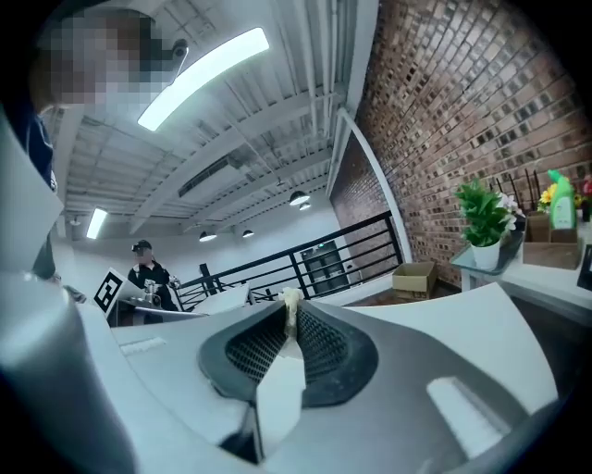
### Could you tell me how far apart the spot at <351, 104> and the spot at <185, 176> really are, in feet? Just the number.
8

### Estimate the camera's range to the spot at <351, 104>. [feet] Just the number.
5

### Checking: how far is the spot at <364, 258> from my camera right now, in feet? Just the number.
12

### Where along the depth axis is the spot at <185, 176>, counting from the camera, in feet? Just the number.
6

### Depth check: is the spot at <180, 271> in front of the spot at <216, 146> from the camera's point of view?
No.

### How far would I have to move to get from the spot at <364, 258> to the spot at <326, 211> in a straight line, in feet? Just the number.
7

